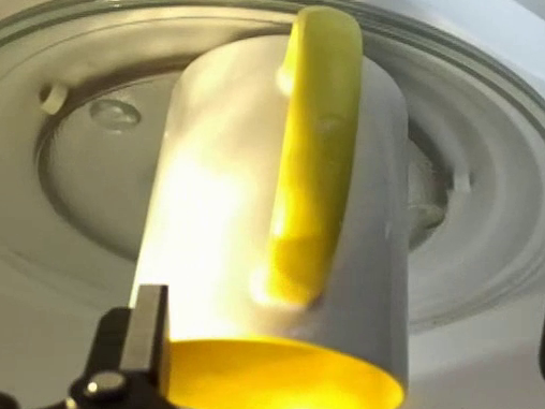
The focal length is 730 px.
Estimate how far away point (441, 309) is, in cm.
37.4
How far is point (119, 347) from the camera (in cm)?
13.3
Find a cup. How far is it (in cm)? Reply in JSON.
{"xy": [233, 160], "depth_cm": 20.1}
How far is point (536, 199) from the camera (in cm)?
27.7
